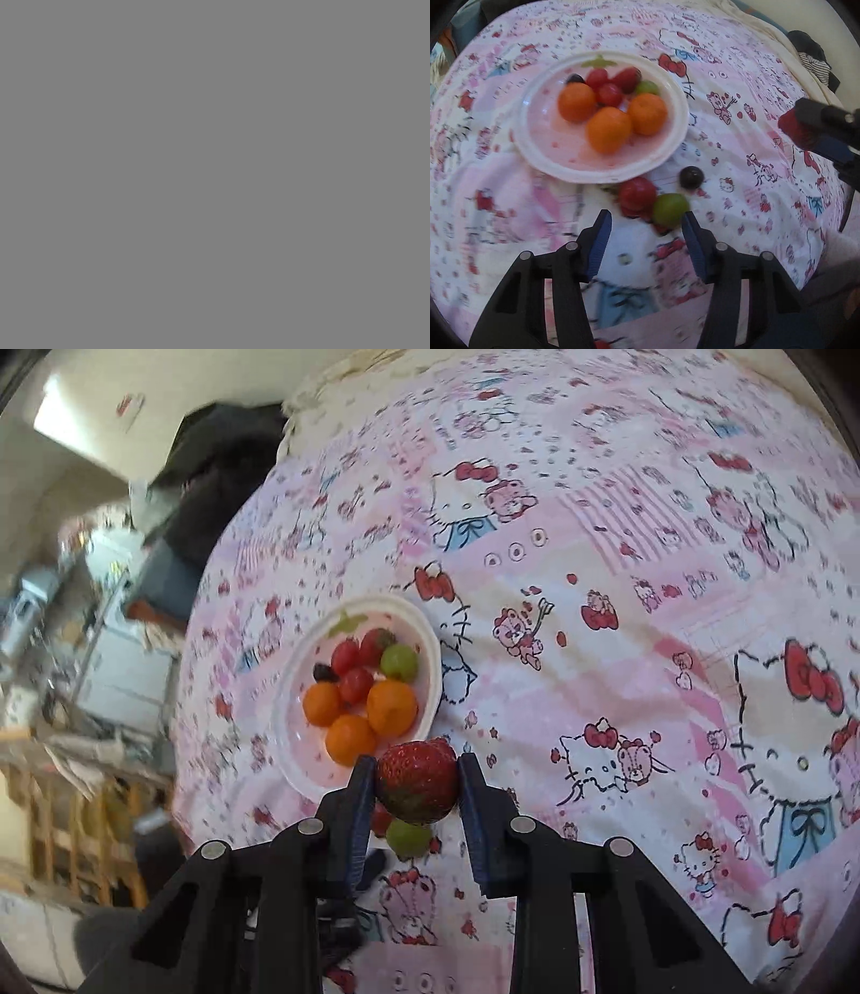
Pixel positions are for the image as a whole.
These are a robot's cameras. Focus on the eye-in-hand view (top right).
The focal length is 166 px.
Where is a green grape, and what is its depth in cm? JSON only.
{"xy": [670, 209], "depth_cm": 12.6}
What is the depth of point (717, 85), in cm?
21.1
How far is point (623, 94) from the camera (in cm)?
17.1
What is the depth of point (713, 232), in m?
0.139
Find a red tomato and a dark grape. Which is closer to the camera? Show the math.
Red tomato: pixel (637, 193), depth ≈ 12.9 cm
Dark grape: pixel (691, 177), depth ≈ 15.5 cm
Comparison: 12.9 < 15.5
Closer: red tomato
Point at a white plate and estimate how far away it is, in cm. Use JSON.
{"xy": [672, 145], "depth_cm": 15.4}
